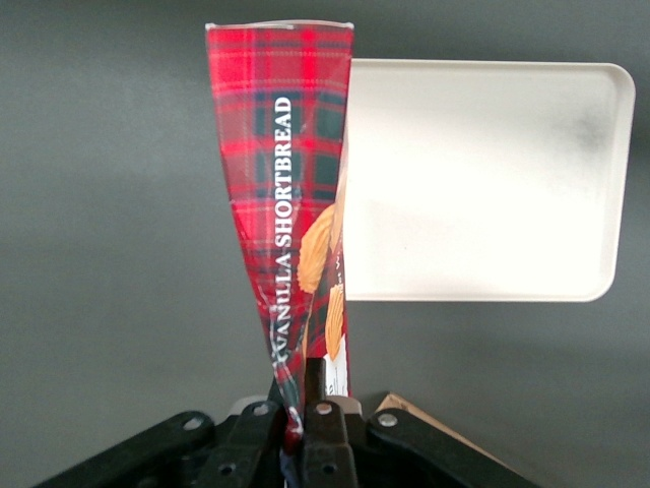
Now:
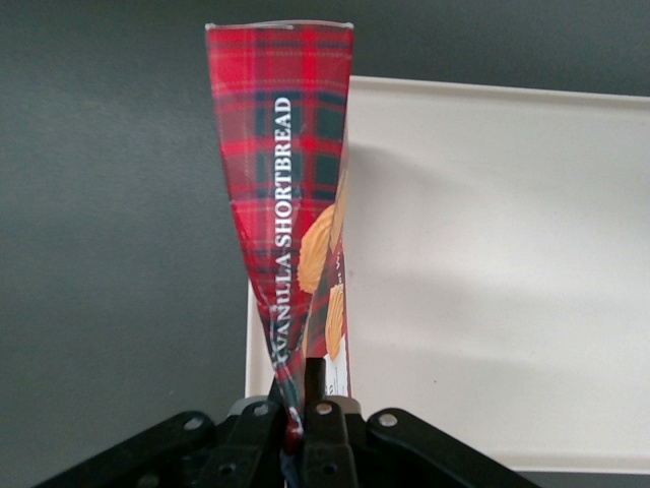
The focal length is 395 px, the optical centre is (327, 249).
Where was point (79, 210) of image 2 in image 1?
[183, 149]
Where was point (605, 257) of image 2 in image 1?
[508, 166]
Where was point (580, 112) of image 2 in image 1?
[487, 74]
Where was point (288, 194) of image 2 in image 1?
moved
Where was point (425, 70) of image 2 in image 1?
[389, 53]
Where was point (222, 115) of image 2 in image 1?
moved
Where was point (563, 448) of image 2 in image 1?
[486, 289]
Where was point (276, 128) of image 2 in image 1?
moved
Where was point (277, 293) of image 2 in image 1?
moved
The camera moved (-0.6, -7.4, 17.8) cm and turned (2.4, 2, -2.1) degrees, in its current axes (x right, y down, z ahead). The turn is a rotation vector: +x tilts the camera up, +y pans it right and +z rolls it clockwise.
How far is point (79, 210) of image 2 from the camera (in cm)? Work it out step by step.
In image 1: (183, 149)
Lens distortion: small
With the camera's turn undone = (183, 149) rotated by (-2.4, -2, 2.1) degrees = (172, 160)
Parallax in x = 172 - 79 = 93 px
Pixels from centre = 172 - 327 = -155 px
Depth = (focal length · move right - pixels from centre · move ahead) / parallax = (395 · (-0.6) - (-155) · 17.8) / 93 = (-237 - (-2759)) / 93 = 2522 / 93 = 27.1 cm
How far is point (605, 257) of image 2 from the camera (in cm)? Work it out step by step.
In image 1: (508, 166)
Lens distortion: small
With the camera's turn undone = (508, 166) rotated by (-2.4, -2, 2.1) degrees = (493, 191)
Parallax in x = 493 - 605 = -112 px
Pixels from centre = 493 - 327 = 166 px
Depth = (focal length · move right - pixels from centre · move ahead) / parallax = (395 · (-0.6) - 166 · 17.8) / (-112) = (-237 - 2954.8) / (-112) = -3191.8 / (-112) = 28.5 cm
